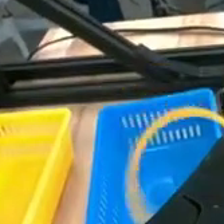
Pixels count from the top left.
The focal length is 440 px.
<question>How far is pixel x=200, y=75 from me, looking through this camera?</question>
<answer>~48.0 centimetres</answer>
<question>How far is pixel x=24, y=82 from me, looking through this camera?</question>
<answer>~60.8 centimetres</answer>
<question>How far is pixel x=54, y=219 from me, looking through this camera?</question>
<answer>~43.2 centimetres</answer>
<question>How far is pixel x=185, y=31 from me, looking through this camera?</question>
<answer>~60.3 centimetres</answer>
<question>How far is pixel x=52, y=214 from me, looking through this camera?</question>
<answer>~42.3 centimetres</answer>
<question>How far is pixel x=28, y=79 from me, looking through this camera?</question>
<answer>~60.7 centimetres</answer>
